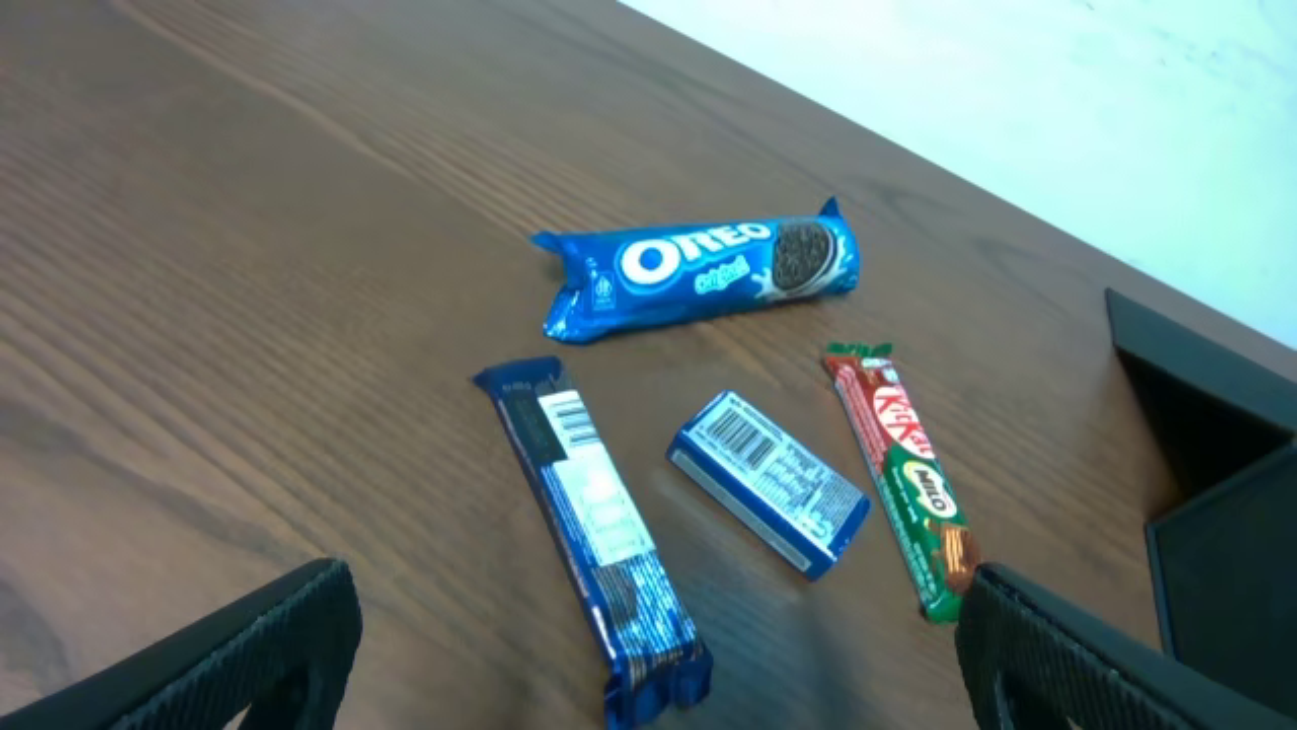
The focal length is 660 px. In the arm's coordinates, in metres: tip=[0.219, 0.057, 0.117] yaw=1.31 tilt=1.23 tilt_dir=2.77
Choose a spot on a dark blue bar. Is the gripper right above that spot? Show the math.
Dark blue bar: pixel (592, 534)
Going straight down, the gripper lands: below the picture
Error right in the picture ≈ 0.012 m
Error up in the picture ≈ 0.071 m
Picture right, in the arm's axes = (cos(yaw), sin(yaw)) = (cos(1.31), sin(1.31)) = (0.258, 0.966)
Picture up, in the arm's axes = (-sin(yaw), cos(yaw)) = (-0.966, 0.258)
Move = error right × picture right + error up × picture up = 0.012 × (0.258, 0.966) + 0.071 × (-0.966, 0.258) = (-0.065, 0.030) m
Target = tip + move = (0.219, 0.057) + (-0.065, 0.030) = (0.154, 0.087) m
Length of the move = √((-0.065)² + 0.030²) = 0.072 m
Lined up (within 0.02 m)? 0.072 ≥ 0.02, so no
